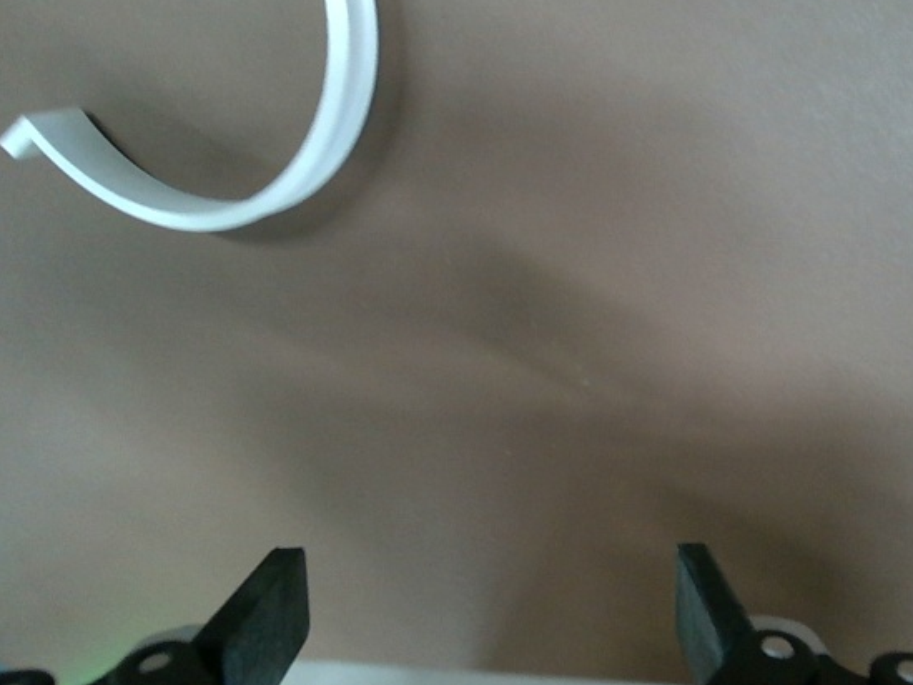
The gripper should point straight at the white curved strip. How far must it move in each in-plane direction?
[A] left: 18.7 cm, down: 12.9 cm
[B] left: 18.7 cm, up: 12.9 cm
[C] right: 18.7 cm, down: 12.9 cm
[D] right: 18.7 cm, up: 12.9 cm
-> [B] left: 18.7 cm, up: 12.9 cm
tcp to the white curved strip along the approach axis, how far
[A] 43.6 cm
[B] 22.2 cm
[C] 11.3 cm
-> [C] 11.3 cm
